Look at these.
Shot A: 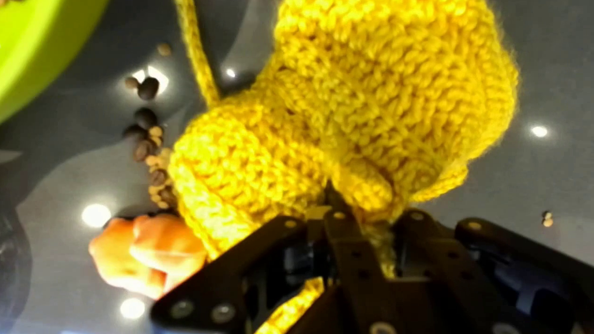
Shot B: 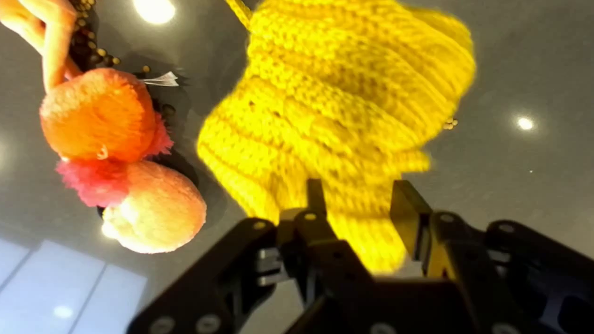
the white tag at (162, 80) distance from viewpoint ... 29.5 cm
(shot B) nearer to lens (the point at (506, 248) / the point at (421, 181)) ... The point at (506, 248)
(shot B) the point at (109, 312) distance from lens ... 43.4 cm
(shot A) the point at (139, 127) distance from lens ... 17.0 cm
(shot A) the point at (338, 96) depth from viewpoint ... 13.5 cm
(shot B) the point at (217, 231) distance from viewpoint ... 38.6 cm
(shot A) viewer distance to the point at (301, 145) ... 14.4 cm
